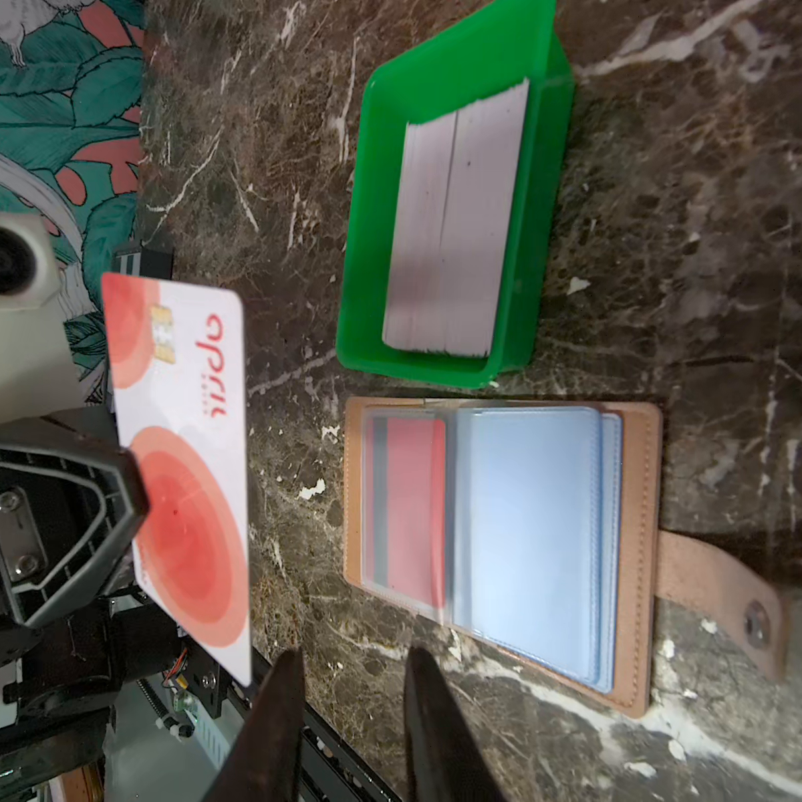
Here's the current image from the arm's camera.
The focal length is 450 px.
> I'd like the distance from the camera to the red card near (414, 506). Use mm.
about 226 mm
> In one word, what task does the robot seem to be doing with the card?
Inserting
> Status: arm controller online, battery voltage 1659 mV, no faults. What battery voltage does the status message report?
1659 mV
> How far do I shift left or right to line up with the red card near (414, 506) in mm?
32 mm to the right
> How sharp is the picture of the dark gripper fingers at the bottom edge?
The dark fingers at the bottom edge look blurry and out of focus.
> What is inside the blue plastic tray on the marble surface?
The tray is green, not blue, and it holds two stacks of thin white cards or papers.
